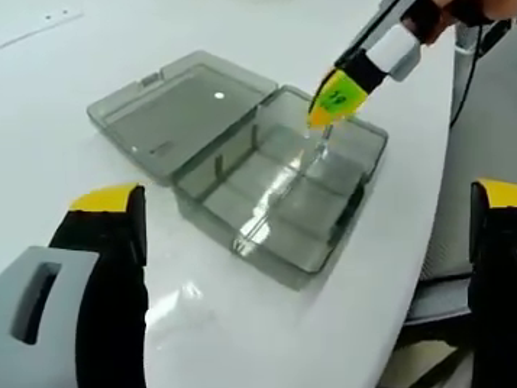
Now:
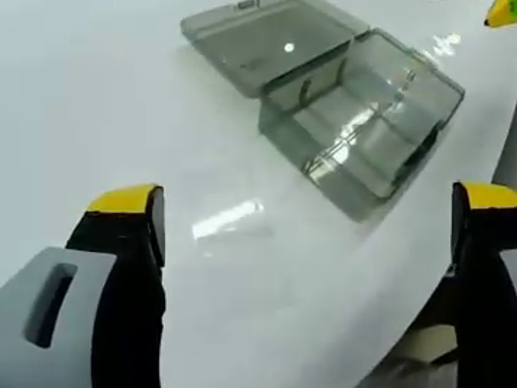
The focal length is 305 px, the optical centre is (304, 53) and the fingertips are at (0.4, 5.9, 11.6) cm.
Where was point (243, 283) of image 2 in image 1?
[198, 367]
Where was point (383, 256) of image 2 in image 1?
[329, 322]
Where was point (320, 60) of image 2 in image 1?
[228, 133]
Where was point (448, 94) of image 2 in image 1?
[370, 140]
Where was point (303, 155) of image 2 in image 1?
[227, 236]
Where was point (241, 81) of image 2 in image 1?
[152, 170]
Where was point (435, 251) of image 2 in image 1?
[384, 305]
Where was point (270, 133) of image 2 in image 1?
[191, 218]
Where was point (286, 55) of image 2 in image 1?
[194, 134]
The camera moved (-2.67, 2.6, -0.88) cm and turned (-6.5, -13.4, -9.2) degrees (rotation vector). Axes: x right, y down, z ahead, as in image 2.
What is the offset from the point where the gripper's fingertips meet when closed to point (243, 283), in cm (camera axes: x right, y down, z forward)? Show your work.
Match in image 1: (198, 367)
Lens distortion: too large to triangulate
Depth by eye ≈ 14.4 cm
Right of the camera ≈ -3.7 cm
Down from the camera ≈ 14.1 cm
Offset = (right, down, depth) - fingertips = (-3.7, 14.1, 14.4) - (0.4, 5.9, 11.6) = (-4.1, 8.2, 2.8) cm
Is that point where the fingertips would close? no
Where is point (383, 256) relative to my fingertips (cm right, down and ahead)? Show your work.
Match in image 1: (329, 322)
Lens distortion: too large to triangulate
Depth by eye ≈ 17.4 cm
Right of the camera ≈ 5.5 cm
Down from the camera ≈ 14.3 cm
Offset = (right, down, depth) - fingertips = (5.5, 14.3, 17.4) - (0.4, 5.9, 11.6) = (5.1, 8.4, 5.8) cm
Is that point where the fingertips would close? no
